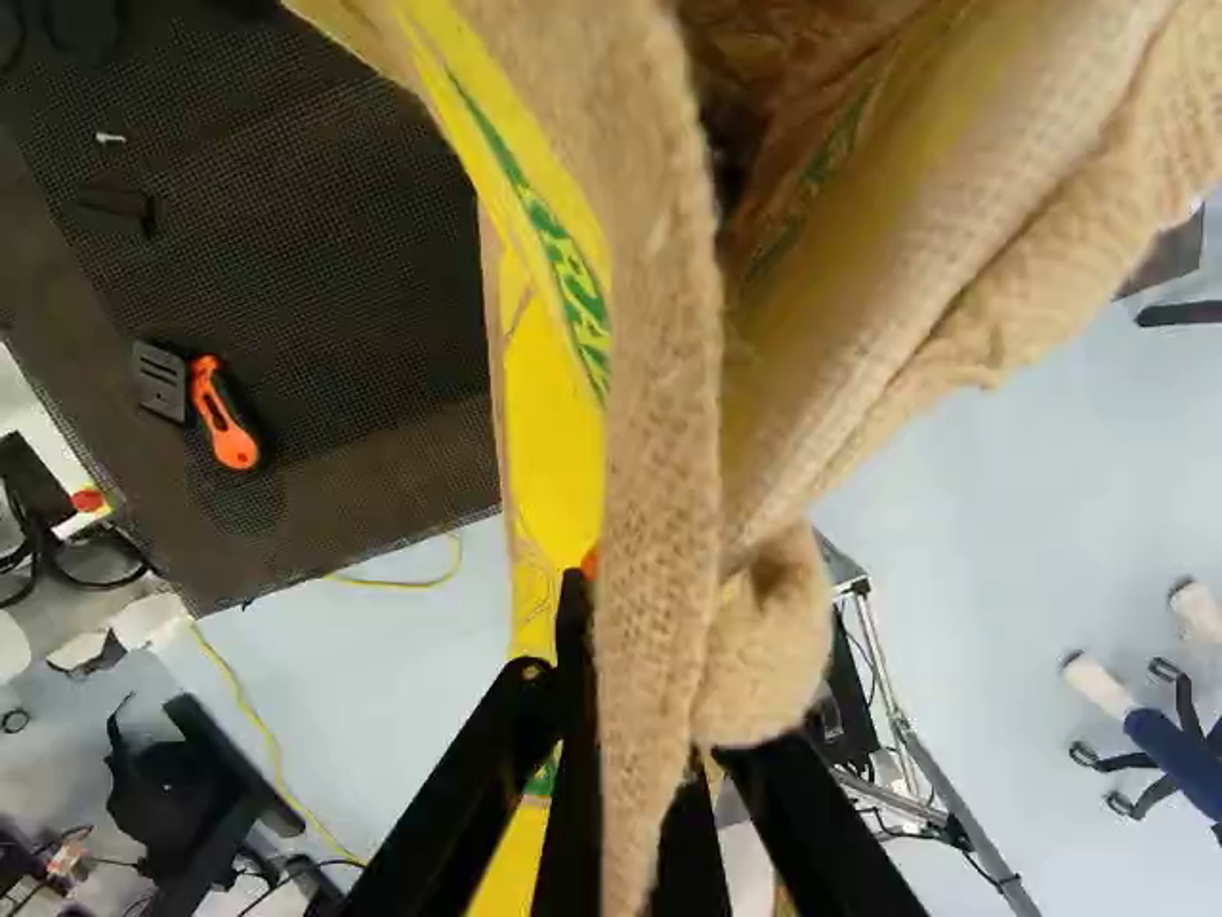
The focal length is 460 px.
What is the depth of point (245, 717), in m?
1.33
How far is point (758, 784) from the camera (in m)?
0.10
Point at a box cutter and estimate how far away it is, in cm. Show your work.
Pixel: (226, 415)
Edges: (193, 359), (246, 471)
Size in the image = sqrt((246 - 193)^2 + (471 - 359)^2) = 124 px
True size: about 10.5 cm
Distance from the camera = focal length * true size / size in the image = 460 * 10.5 / 124 = 39.0 cm
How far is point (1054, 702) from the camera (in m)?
1.38
